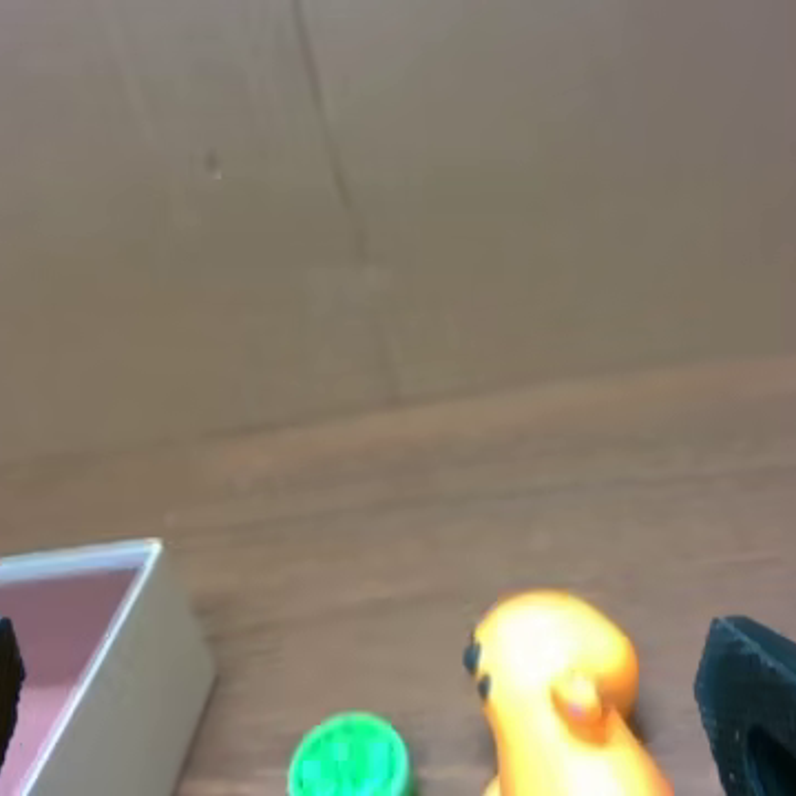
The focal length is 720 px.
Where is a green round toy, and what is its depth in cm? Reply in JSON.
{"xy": [348, 759], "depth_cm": 30.5}
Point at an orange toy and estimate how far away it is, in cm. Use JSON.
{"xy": [549, 655], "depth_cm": 28.8}
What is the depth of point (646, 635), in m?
0.354
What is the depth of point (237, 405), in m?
0.688
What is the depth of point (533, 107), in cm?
53.5
